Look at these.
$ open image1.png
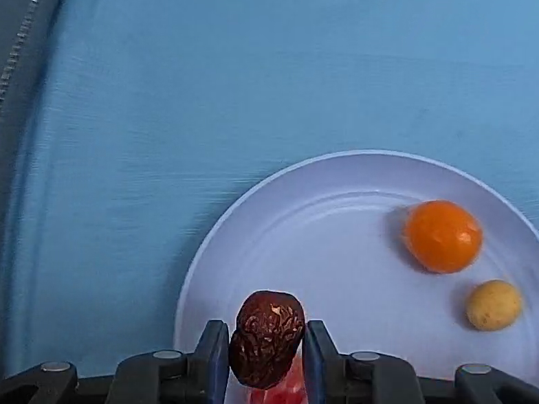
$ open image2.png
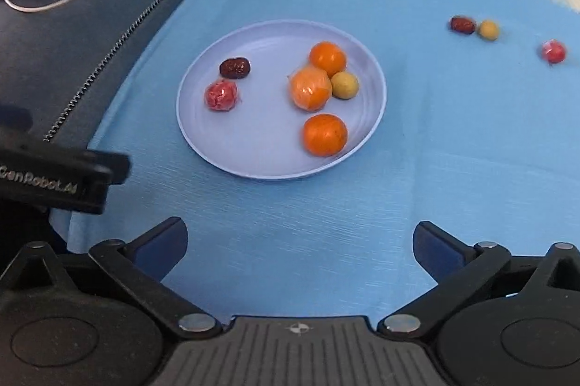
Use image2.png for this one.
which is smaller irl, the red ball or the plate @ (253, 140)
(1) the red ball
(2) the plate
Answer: (1) the red ball
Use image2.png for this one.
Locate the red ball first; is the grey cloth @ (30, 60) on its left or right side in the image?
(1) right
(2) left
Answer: (2) left
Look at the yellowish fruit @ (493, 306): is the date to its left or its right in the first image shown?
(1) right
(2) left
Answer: (2) left
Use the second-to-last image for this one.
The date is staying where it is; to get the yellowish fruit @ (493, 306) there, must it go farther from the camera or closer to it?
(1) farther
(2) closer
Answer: (2) closer
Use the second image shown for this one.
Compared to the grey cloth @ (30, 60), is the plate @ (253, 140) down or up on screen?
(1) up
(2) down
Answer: (2) down
